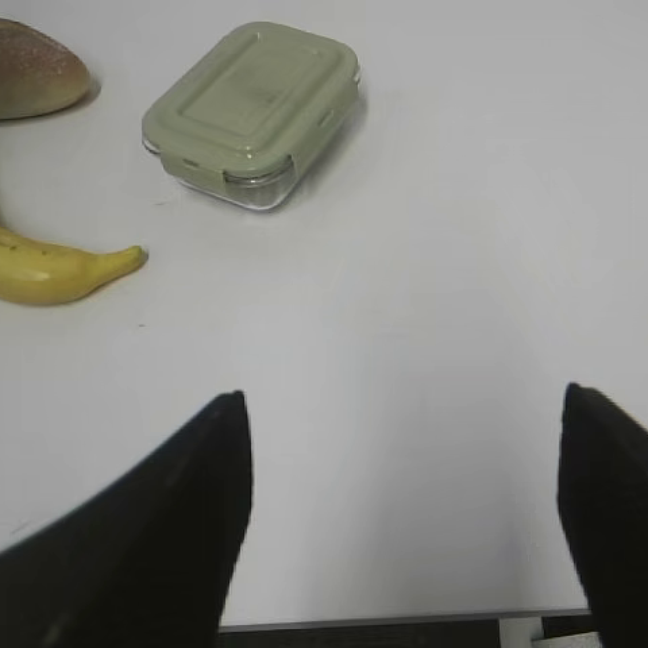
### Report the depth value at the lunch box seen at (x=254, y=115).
17in.

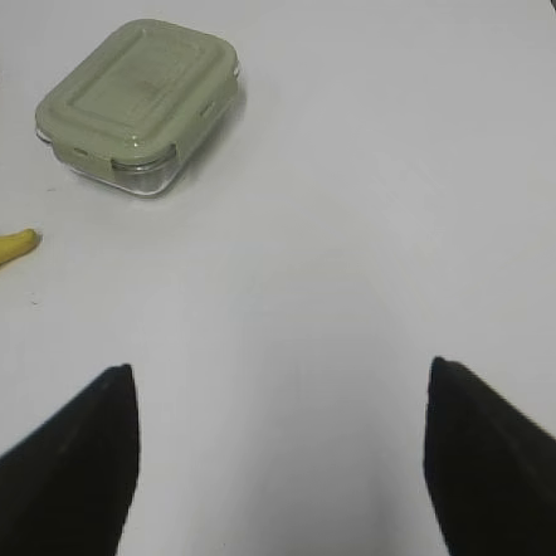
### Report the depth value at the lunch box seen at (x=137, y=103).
17in.

